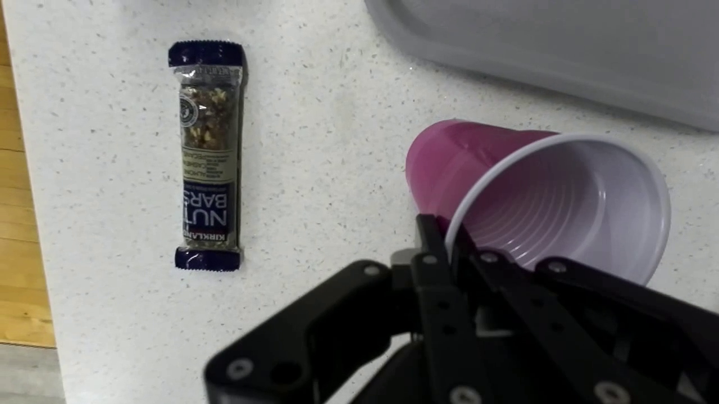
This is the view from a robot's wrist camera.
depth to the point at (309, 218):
30.9 centimetres.
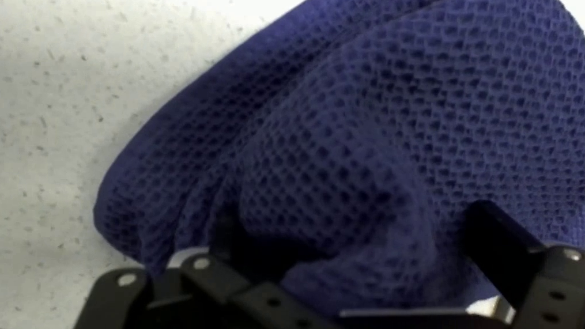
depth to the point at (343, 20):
15.9 centimetres.
